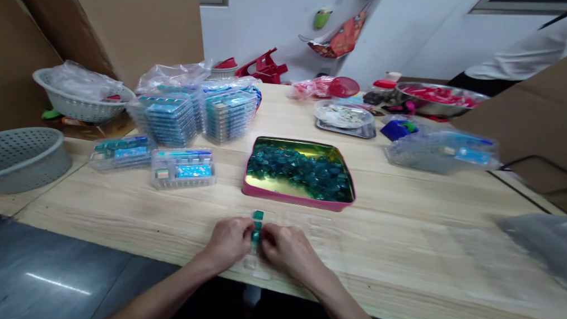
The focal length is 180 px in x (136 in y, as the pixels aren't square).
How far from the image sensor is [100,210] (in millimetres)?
289

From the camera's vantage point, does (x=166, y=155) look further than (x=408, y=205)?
No

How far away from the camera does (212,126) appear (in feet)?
1.62

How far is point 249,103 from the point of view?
0.50 m

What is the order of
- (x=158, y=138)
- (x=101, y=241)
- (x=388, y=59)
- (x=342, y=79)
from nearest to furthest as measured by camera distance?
1. (x=101, y=241)
2. (x=158, y=138)
3. (x=342, y=79)
4. (x=388, y=59)

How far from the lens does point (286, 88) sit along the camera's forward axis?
98.6 centimetres

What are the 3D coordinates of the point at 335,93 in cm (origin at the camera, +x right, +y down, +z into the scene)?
(24.0, -43.3, 95.7)

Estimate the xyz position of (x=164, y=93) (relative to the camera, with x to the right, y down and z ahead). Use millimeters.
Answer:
(-346, -261, 430)

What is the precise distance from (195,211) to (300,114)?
71.0 centimetres

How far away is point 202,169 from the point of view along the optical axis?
0.39 metres

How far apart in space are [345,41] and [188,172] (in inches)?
71.66

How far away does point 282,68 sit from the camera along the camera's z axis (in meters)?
1.82

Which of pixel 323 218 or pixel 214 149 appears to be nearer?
pixel 323 218

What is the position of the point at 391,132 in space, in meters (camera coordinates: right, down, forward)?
(0.384, -0.140, 0.820)

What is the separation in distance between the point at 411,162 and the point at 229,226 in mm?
588

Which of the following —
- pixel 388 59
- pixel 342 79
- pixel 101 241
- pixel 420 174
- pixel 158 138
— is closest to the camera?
pixel 101 241

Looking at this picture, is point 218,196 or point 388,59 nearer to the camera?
point 218,196

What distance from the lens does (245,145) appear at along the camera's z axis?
582mm

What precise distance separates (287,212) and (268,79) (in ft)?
5.35

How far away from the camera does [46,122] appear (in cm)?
34.1

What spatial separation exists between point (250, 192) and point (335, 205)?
183 mm

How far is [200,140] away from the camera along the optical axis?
0.54 m

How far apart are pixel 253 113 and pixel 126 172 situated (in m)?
0.44
